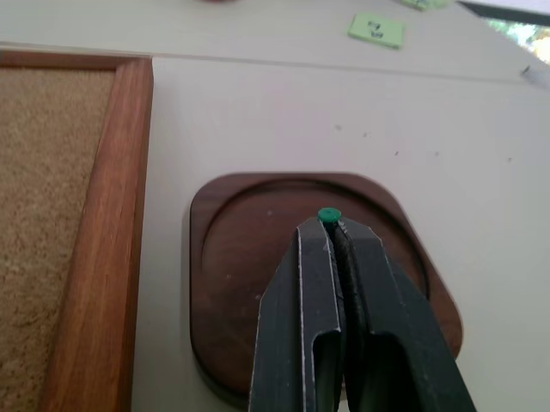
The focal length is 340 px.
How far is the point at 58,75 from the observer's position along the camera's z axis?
183 mm

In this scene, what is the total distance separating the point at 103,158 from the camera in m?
0.143

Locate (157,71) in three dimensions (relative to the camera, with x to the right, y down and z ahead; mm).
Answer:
(-73, -87, 218)

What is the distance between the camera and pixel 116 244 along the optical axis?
116mm

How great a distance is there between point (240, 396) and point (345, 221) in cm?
5.7

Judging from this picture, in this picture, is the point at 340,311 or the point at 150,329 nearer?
the point at 340,311

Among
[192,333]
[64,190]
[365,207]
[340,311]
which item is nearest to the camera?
[340,311]

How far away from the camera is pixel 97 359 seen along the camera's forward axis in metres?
0.091

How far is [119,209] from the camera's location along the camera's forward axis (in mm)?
127

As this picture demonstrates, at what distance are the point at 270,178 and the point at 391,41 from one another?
26.7cm

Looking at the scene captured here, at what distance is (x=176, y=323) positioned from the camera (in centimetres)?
11.0

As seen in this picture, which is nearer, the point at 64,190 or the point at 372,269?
the point at 372,269

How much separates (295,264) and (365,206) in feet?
0.296

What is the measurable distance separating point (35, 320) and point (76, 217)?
3.9 centimetres

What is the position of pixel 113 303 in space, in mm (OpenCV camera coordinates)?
(-48, 30, 102)

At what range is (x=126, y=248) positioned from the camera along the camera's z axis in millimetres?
116

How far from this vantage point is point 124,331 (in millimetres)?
98

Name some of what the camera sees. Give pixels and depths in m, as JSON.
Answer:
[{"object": "dark brown tray", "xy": [249, 222], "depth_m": 0.136}, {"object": "green-headed pushpin", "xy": [328, 215], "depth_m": 0.097}]
